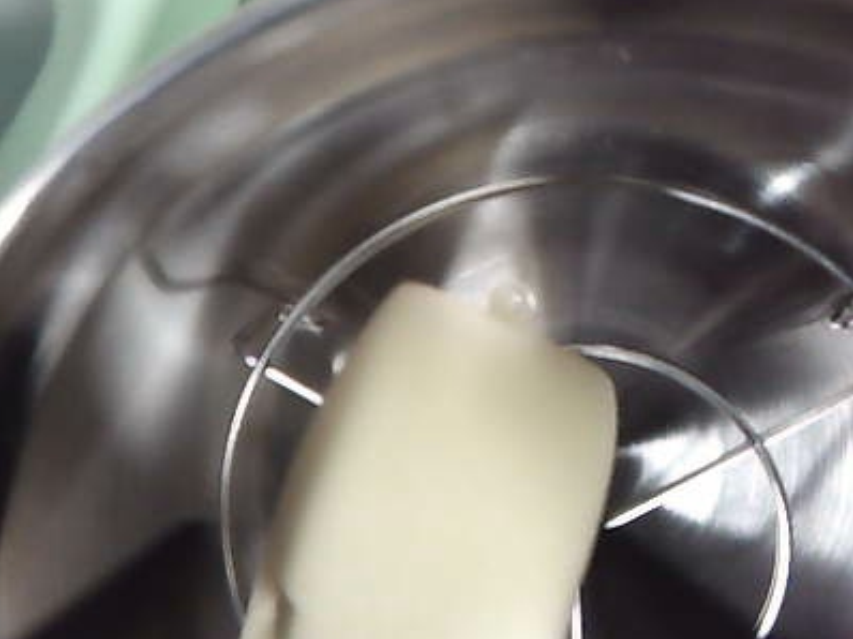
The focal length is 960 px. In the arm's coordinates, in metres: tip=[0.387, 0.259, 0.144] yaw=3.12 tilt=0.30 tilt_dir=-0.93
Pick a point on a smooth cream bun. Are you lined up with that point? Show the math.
Smooth cream bun: at (429, 539)
Where the gripper would land: (400, 550)
Error right in the image ≈ 0.006 m
Error up in the image ≈ 0.009 m
Image right, in the arm's axes = (cos(yaw), sin(yaw)) = (cos(3.12), sin(3.12)) = (-1.000, 0.022)
Image up, in the arm's axes = (-sin(yaw), cos(yaw)) = (-0.022, -1.000)
Move = error right × image right + error up × image up = 0.006 × (-1.000, 0.022) + 0.009 × (-0.022, -1.000) = (-0.006, -0.009) m
Target = tip + move = (0.387, 0.259) + (-0.006, -0.009) = (0.381, 0.250) m
Length of the move = √((-0.006)² + (-0.009)²) = 0.011 m
Lined up (within 0.02 m)? 0.011 < 0.02, so yes
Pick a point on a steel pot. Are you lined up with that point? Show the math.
Steel pot: at (78, 301)
Where the gripper would land: (400, 550)
Error right in the image ≈ -0.032 m
Error up in the image ≈ 0.033 m
Image right, in the arm's axes = (cos(yaw), sin(yaw)) = (cos(3.12), sin(3.12)) = (-1.000, 0.022)
Image up, in the arm's axes = (-sin(yaw), cos(yaw)) = (-0.022, -1.000)
Move = error right × image right + error up × image up = -0.032 × (-1.000, 0.022) + 0.033 × (-0.022, -1.000) = (0.031, -0.034) m
Target = tip + move = (0.387, 0.259) + (0.031, -0.034) = (0.418, 0.225) m
Length of the move = √(0.031² + (-0.034)²) = 0.046 m
Lined up (within 0.02 m)? 0.046 ≥ 0.02, so no
